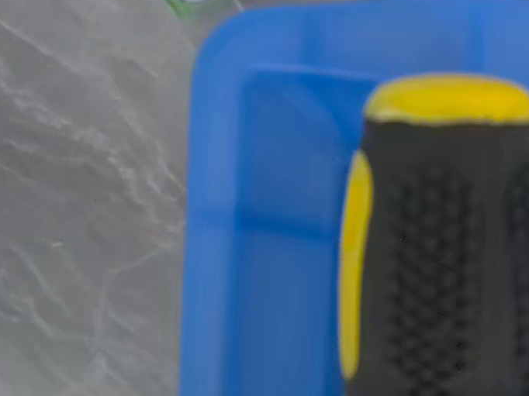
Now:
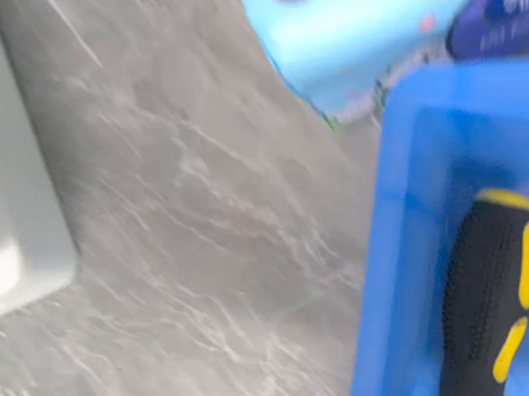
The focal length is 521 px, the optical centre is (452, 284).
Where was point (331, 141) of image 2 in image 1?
[180, 33]
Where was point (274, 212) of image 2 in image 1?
[104, 133]
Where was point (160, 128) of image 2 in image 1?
out of view
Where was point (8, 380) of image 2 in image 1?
out of view
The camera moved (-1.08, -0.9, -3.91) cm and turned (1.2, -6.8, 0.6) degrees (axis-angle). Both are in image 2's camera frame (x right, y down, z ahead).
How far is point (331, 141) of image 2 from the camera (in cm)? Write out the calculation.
Same point in image 1: (180, 33)
Lens distortion: small, but non-square pixels can throw off triangulation
Depth by eye ≈ 18.1 cm
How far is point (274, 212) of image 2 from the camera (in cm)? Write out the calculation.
Same point in image 1: (104, 133)
Lens distortion: small, but non-square pixels can throw off triangulation
Depth by eye ≈ 18.4 cm
